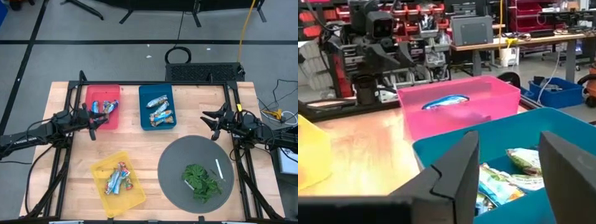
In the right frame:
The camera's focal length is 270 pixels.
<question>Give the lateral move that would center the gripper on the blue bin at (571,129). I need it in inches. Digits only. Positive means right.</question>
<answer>+5.0</answer>
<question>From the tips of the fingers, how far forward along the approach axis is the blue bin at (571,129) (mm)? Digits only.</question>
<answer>282</answer>
